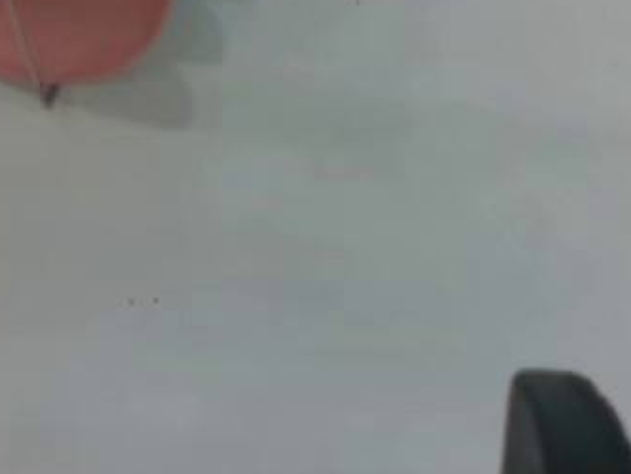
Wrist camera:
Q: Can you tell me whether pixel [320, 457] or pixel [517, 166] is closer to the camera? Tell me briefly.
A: Pixel [320, 457] is the nearer one.
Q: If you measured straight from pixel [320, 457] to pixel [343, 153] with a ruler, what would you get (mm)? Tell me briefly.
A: Somewhere around 133 millimetres.
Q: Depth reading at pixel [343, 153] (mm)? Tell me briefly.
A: 499 millimetres from the camera.
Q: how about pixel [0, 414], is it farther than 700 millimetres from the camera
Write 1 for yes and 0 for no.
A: 0
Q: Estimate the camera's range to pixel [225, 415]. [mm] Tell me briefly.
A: That's 440 millimetres.
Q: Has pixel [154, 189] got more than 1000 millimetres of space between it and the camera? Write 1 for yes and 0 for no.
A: 0
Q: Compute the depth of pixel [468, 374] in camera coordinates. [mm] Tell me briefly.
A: 459 millimetres or so.
